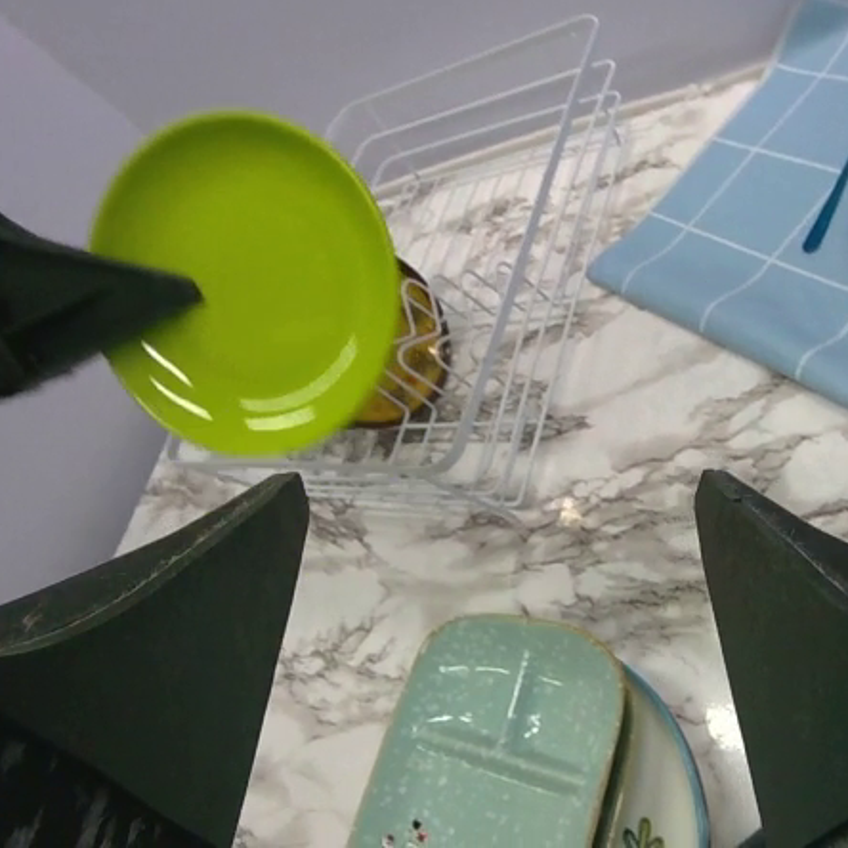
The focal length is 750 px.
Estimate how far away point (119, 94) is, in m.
0.839
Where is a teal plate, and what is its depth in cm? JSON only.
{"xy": [499, 743], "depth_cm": 39.4}
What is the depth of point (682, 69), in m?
0.674
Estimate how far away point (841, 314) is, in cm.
46.7
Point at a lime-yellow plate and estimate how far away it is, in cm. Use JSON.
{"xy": [232, 199], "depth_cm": 33.5}
